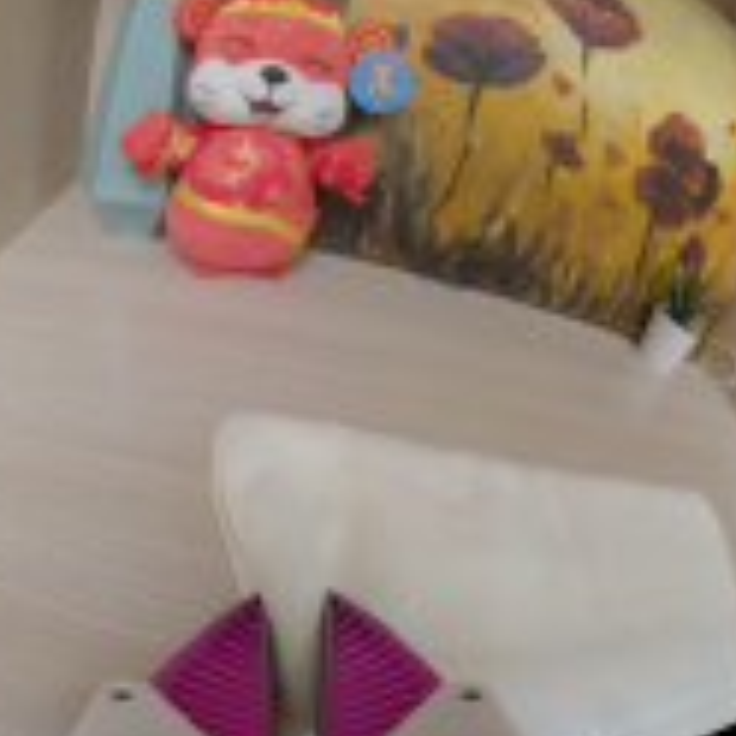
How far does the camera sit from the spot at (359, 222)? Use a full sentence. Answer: Measured from the camera, the spot at (359, 222) is 41.7 cm away.
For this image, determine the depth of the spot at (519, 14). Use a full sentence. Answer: The depth of the spot at (519, 14) is 34.3 cm.
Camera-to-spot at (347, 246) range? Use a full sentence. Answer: The camera sees the spot at (347, 246) at a depth of 42.6 cm.
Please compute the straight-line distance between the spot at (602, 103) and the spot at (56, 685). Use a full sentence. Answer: Taking depth into account, the spot at (602, 103) and the spot at (56, 685) are 53.6 cm apart.
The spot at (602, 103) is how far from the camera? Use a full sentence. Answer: The camera is separated from the spot at (602, 103) by 38.4 cm.
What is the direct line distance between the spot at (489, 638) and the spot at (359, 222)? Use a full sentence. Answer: The estimated distance from the spot at (359, 222) to the spot at (489, 638) is 32.3 cm.
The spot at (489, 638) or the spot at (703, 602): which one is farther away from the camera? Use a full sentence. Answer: Of the spot at (489, 638) and the spot at (703, 602), the more distant from the viewpoint is the spot at (703, 602).
